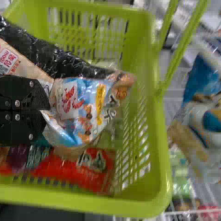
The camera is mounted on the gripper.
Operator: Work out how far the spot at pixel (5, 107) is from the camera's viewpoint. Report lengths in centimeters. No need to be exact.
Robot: Maybe 12 centimeters.
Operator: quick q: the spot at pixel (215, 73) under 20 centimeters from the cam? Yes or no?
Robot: no
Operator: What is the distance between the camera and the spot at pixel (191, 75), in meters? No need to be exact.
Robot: 0.43 meters or so.
